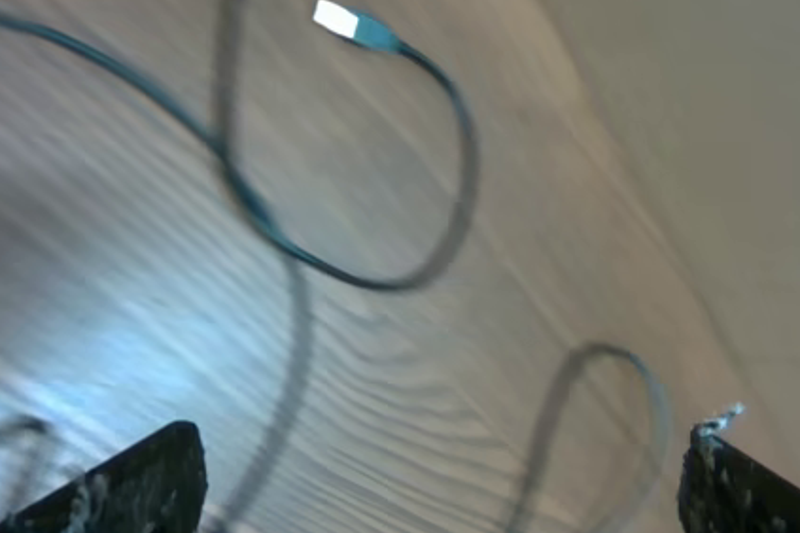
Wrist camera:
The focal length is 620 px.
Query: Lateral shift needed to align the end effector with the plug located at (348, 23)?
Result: 5.4 cm to the left
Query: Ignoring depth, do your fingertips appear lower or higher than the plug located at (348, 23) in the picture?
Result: lower
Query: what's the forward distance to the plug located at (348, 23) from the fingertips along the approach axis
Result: 27.5 cm
